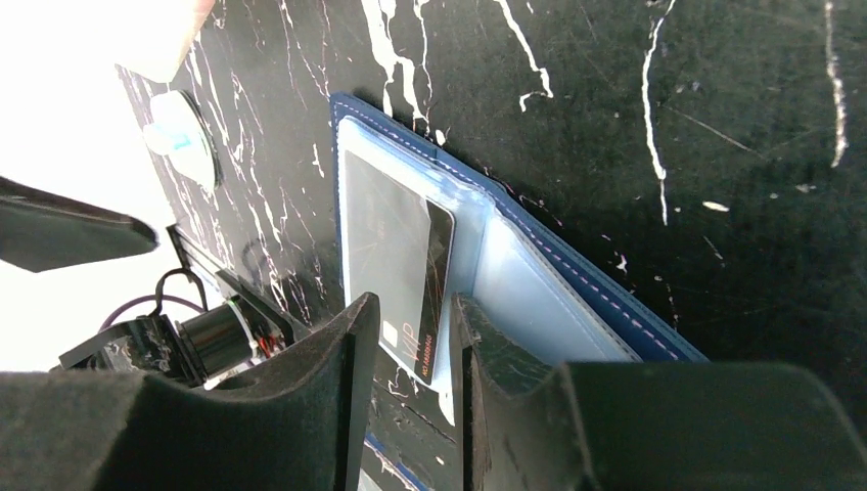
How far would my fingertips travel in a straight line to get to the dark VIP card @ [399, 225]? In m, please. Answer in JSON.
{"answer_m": 0.026}
